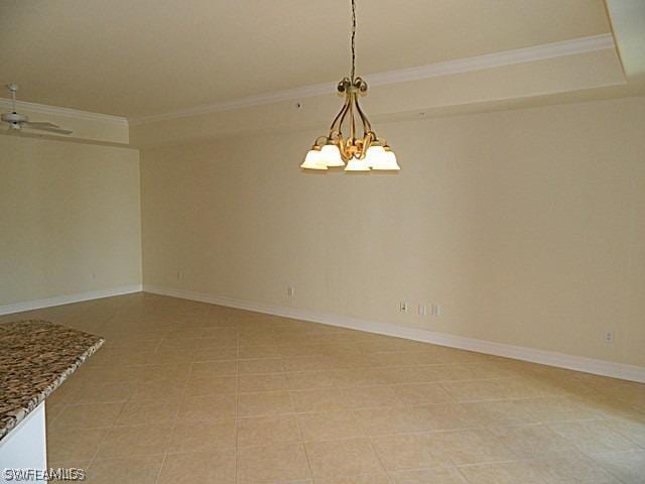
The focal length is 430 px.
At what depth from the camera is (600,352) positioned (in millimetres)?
3922

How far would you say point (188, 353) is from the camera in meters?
4.50

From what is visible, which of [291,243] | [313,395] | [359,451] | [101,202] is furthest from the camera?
[101,202]

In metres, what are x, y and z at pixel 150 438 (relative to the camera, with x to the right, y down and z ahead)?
(-1.14, 1.30, 2.86)

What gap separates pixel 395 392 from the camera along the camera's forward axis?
3.57 m

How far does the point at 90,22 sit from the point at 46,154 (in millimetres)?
3920

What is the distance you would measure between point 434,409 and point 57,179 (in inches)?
243

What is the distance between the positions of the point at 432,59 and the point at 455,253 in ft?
6.44

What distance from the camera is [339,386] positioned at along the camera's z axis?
369cm

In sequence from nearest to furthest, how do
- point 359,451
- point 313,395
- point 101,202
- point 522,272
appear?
point 359,451
point 313,395
point 522,272
point 101,202

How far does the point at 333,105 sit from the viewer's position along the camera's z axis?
479 cm

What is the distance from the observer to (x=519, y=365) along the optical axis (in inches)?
164

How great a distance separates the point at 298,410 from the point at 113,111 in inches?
201

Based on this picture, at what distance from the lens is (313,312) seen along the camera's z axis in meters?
5.73

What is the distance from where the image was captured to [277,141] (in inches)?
230

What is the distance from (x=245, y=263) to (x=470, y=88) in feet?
12.7

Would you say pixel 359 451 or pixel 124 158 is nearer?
pixel 359 451

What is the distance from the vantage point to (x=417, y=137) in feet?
15.7

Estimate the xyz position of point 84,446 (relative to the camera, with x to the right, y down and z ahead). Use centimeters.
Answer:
(-152, 130, 274)

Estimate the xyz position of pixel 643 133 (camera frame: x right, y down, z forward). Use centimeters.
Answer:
(270, -91, 363)

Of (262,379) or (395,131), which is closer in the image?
(262,379)

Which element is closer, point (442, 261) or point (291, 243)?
point (442, 261)

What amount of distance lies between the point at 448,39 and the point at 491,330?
2.83 meters
